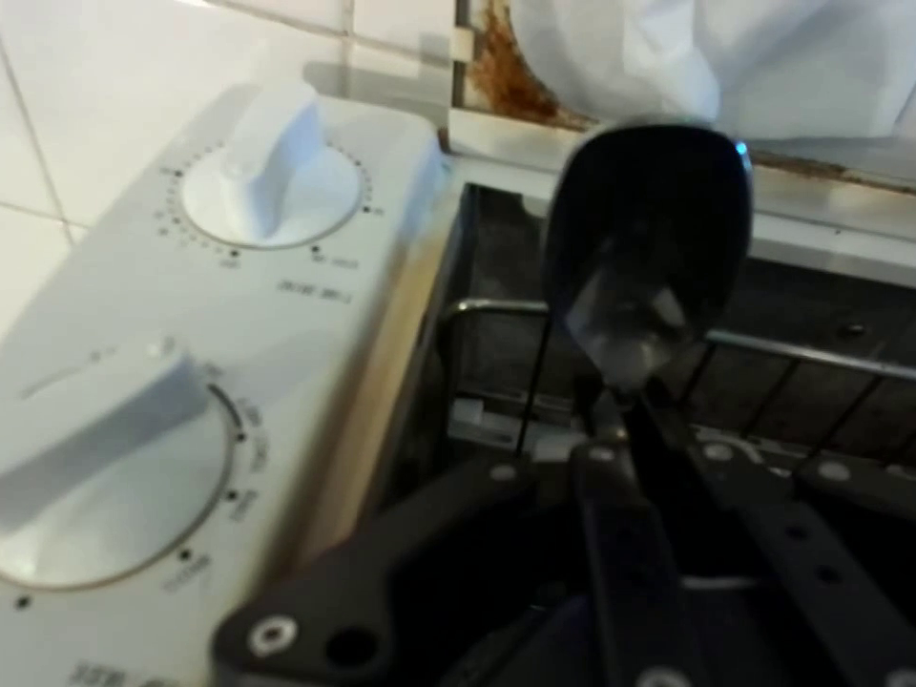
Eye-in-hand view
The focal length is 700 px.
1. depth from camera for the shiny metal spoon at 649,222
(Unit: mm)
The estimated depth of the shiny metal spoon at 649,222 from the camera is 151 millimetres.
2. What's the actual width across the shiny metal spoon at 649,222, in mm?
Measured across, the shiny metal spoon at 649,222 comes to 43 millimetres.
